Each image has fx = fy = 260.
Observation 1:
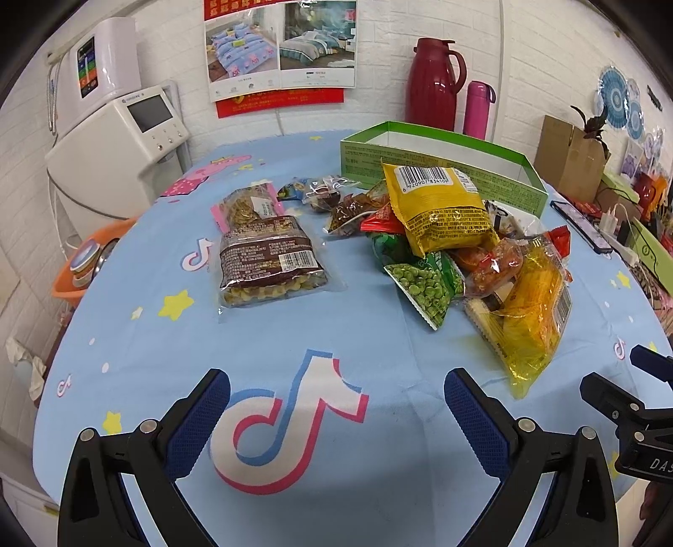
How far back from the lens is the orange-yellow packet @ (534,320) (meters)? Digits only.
0.128
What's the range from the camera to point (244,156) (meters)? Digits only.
0.524
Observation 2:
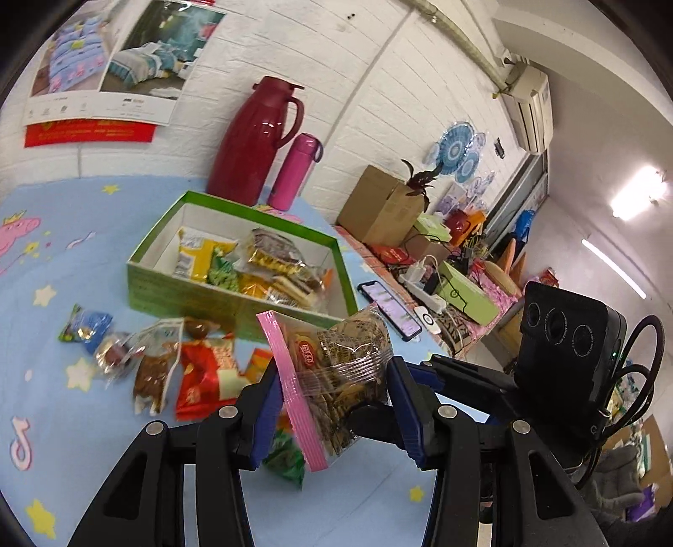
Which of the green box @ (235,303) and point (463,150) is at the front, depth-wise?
green box @ (235,303)
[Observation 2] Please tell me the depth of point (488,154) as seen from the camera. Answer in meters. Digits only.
1.199
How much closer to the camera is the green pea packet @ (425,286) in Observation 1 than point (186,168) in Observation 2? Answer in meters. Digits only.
0.315
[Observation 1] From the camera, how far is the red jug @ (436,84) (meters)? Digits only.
0.428
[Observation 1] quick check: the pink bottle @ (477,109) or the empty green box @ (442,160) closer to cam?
empty green box
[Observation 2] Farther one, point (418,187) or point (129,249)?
point (418,187)
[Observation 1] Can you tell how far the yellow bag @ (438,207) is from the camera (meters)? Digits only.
0.173
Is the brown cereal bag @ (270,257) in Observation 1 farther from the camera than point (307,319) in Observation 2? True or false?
False
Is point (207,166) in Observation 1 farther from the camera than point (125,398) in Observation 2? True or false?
True
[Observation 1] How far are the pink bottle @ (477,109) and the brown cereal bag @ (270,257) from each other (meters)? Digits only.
0.642
